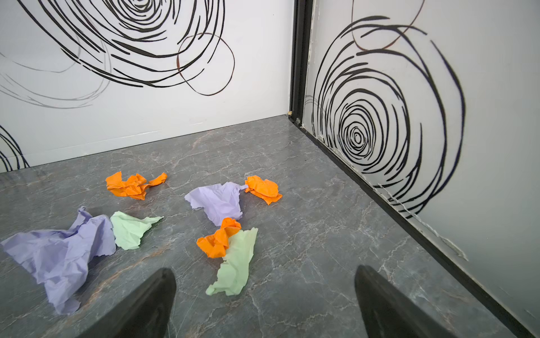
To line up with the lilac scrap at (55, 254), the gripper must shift left.
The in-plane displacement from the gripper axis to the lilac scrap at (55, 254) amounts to 216 mm left and 75 mm down.
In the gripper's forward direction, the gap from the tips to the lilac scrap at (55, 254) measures 79 mm.
